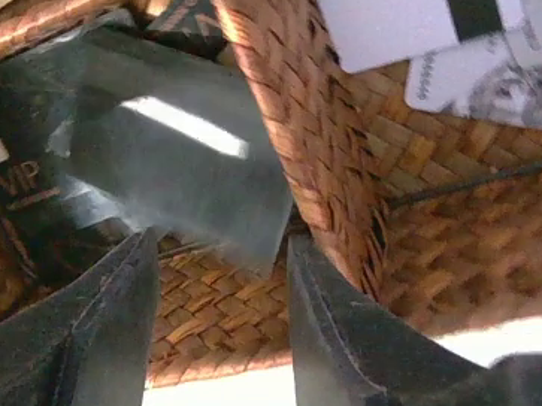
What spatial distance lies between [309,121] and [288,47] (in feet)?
0.059

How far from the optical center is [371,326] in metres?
0.091

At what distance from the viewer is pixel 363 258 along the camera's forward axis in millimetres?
170

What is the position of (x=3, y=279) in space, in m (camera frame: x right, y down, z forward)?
(-0.103, 0.029, 0.246)

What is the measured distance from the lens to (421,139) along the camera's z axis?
0.662 feet

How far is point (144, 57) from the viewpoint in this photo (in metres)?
0.207

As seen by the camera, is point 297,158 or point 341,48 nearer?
point 297,158

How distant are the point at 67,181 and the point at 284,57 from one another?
0.403 ft

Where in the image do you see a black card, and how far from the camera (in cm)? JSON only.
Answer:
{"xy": [123, 145], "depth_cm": 21.9}

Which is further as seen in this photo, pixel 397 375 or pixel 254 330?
pixel 254 330

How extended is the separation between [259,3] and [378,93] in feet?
0.237

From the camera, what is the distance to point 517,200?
0.190m

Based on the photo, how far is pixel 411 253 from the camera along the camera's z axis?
7.30 inches

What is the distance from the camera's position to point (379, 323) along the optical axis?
92mm

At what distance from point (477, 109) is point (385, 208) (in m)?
0.041

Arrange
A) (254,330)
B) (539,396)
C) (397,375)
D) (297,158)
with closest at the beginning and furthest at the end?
(539,396)
(397,375)
(297,158)
(254,330)

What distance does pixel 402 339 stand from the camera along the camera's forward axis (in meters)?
0.086

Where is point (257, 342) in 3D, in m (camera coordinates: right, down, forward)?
(-0.004, 0.037, 0.175)
